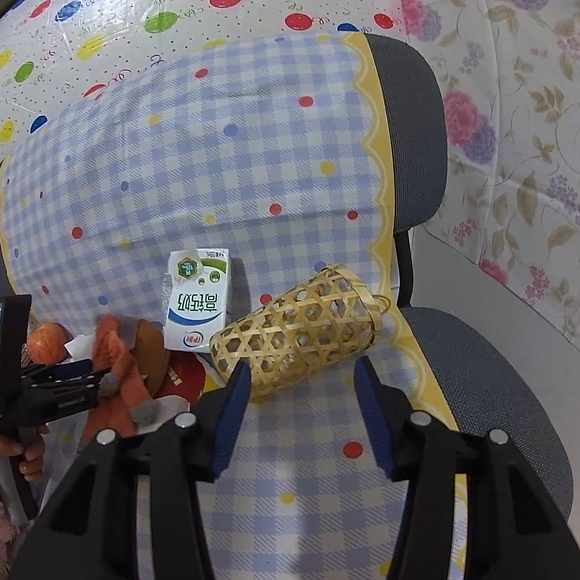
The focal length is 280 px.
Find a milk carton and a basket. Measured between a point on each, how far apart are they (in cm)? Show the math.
Milk carton: at (197, 300), depth: about 26.6 cm
Basket: at (296, 321), depth: about 21.3 cm
Gap in the image plane: about 10.3 cm
Depth gap = 26.6 - 21.3 = 5.3 cm
Distance = sqrt(gap in the image plane^2 + depth gap^2) = sqrt(10.3^2 + 5.3^2) = 11.6 cm
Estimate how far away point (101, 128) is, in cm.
20.7
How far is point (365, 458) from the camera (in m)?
0.177
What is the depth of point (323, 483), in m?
0.166
